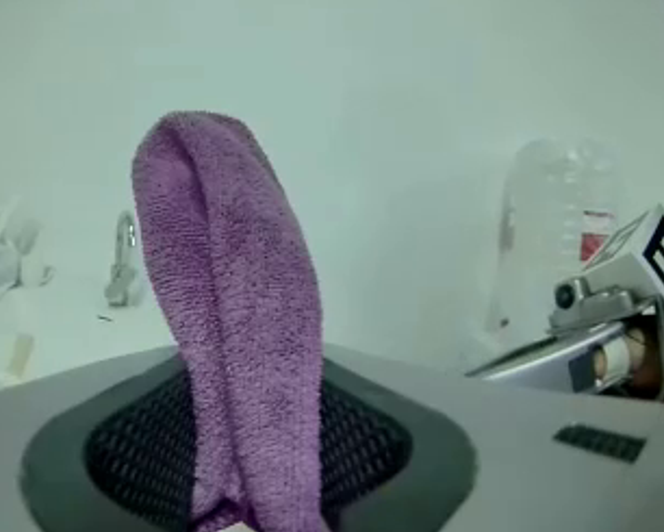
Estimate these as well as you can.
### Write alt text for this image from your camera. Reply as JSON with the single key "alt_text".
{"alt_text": "A purple towel-like cloth held upright in front of a pale wall, with a clear plastic container in the background on the right."}

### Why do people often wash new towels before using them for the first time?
Washing removes loose lint and leftover finishing chemicals, which helps the towels absorb water better.

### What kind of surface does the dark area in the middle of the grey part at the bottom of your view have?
It has a textured, grid-like surface of small repeated bumps or holes.

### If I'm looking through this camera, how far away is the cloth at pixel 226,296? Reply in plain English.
Around 7.8 cm.

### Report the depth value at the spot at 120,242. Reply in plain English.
71.4 cm from the camera.

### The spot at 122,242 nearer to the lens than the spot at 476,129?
Yes

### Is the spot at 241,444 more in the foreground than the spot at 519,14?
Yes

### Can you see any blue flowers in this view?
No, there aren't any.

